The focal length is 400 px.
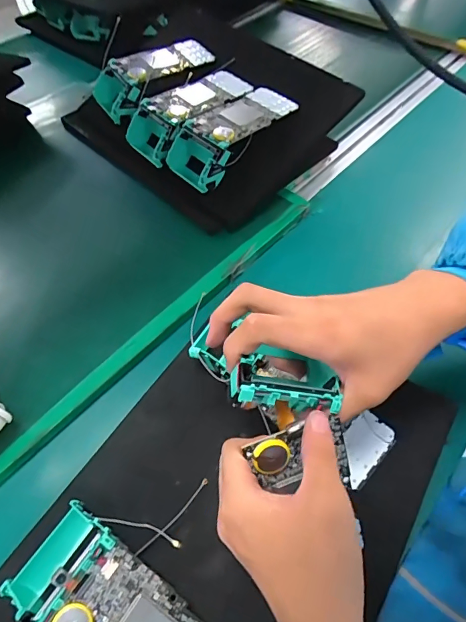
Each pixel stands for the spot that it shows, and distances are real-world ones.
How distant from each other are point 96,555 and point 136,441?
0.314ft

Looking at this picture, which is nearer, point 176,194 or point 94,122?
point 176,194

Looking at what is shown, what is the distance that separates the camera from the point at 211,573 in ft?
0.991

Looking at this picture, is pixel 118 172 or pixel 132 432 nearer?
pixel 132 432

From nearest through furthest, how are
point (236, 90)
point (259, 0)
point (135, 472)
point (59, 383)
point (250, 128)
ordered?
point (135, 472) → point (59, 383) → point (250, 128) → point (236, 90) → point (259, 0)

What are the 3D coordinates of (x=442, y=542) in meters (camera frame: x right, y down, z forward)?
(0.196, 0.216, 0.378)

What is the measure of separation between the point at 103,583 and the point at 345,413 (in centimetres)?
19.4

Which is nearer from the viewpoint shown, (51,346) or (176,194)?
(51,346)

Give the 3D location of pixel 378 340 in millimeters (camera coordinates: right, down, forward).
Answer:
(87, 17, 242)

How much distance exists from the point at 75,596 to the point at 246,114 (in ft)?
1.634

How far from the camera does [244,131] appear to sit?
475mm

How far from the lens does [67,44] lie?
825 millimetres

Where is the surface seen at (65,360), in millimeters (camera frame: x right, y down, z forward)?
(-170, 50, 412)

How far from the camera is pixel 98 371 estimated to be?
1.312ft

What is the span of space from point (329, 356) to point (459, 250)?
13.2 cm

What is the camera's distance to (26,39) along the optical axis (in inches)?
32.84

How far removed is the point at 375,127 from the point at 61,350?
24.38 inches

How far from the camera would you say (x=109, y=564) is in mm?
270

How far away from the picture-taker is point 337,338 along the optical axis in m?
0.241

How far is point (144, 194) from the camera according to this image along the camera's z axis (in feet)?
1.760

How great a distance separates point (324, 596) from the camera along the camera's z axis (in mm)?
199

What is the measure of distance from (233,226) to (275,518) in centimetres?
34.9

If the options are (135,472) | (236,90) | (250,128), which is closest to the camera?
(135,472)
